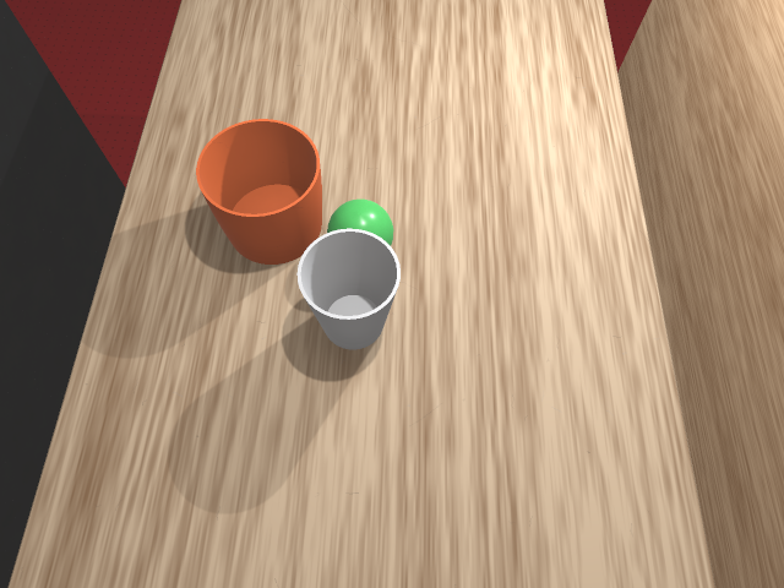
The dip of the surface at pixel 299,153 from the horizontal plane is 87°.
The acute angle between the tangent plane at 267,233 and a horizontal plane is 87°.
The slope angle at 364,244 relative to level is 82°.
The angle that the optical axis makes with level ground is 64°.
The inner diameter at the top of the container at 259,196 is 11 cm.
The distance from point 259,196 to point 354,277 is 16 cm.
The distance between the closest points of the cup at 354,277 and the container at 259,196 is 4 cm.
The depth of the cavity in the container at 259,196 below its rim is 9 cm.
